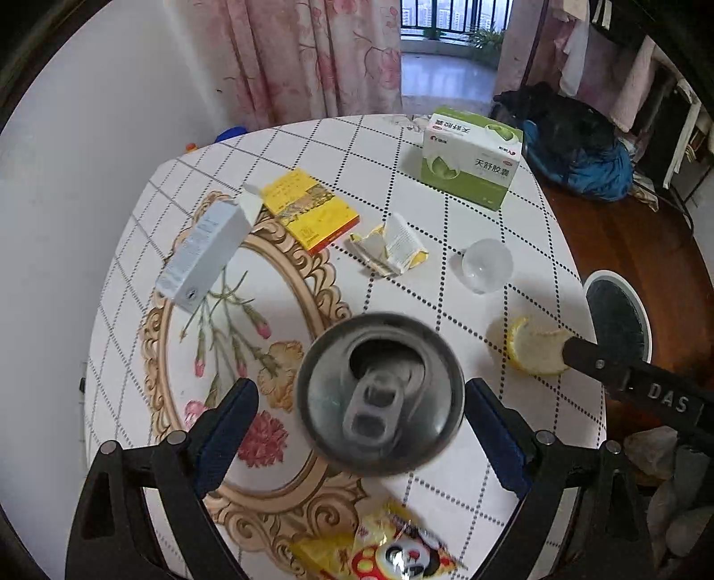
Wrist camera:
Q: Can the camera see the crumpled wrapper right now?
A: yes
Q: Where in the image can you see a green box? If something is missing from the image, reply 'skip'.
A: <468, 156>
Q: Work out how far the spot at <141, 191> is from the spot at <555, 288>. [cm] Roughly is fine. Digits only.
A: 99
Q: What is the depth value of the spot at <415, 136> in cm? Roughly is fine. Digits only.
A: 28
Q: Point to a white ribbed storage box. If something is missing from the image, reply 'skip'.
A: skip
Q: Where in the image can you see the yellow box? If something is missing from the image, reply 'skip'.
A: <312, 212>
